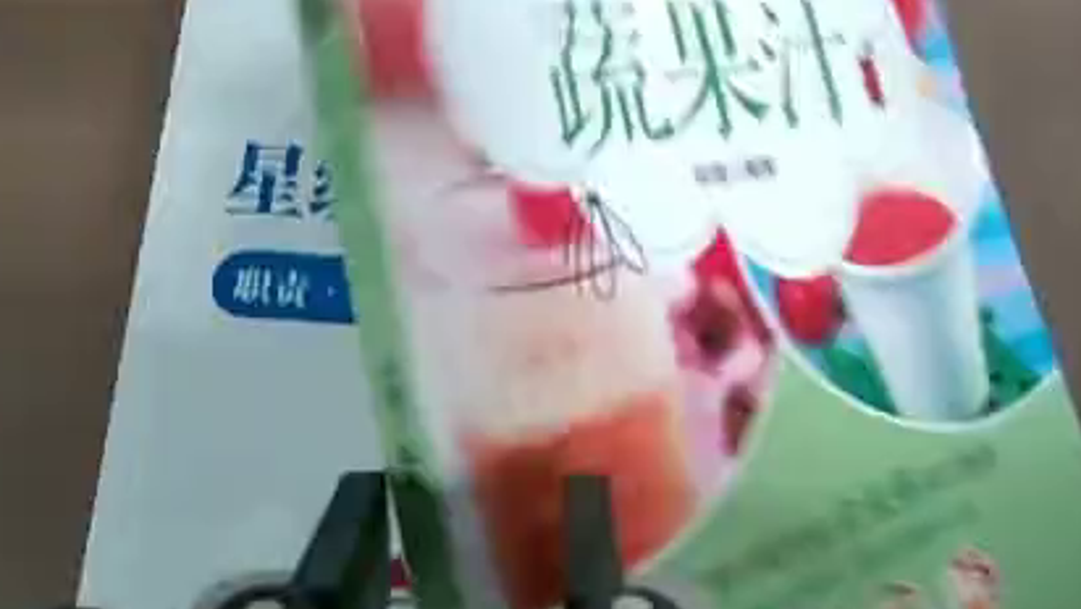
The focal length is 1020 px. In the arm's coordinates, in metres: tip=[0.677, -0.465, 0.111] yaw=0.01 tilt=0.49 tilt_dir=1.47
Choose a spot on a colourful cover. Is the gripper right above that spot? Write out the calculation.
Colourful cover: pixel (675, 234)
Going straight down, the gripper lands at: (478, 526)
Offset right in the picture ≈ 0.037 m
Offset up in the picture ≈ 0.054 m
Picture right, in the arm's axes = (cos(yaw), sin(yaw)) = (cos(0.01), sin(0.01)) = (1.000, 0.010)
Picture up, in the arm's axes = (-sin(yaw), cos(yaw)) = (-0.010, 1.000)
Move = offset right × picture right + offset up × picture up = 0.037 × (1.000, 0.010) + 0.054 × (-0.010, 1.000) = (0.036, 0.054) m
New position = tip + move = (0.677, -0.465) + (0.036, 0.054) = (0.713, -0.411) m
Length of the move = √(0.036² + 0.054²) = 0.065 m
Lined up (within 0.02 m)? 0.065 ≥ 0.02, so no
